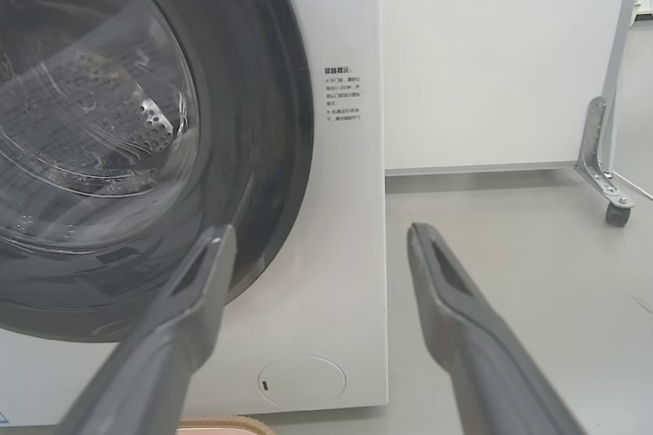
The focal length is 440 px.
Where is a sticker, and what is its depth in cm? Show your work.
Pixel: (342, 82)
Edge pixels: (343, 66), (343, 122)
Size in pixels = 122 - 66 = 56 px
Actual size ~ 4.7 cm
Depth = focal length * actual size / size in pixels = 440 * 4.7 / 56 = 36.9 cm
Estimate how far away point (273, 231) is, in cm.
41.3
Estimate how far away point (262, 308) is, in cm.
49.7
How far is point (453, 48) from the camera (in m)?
0.94
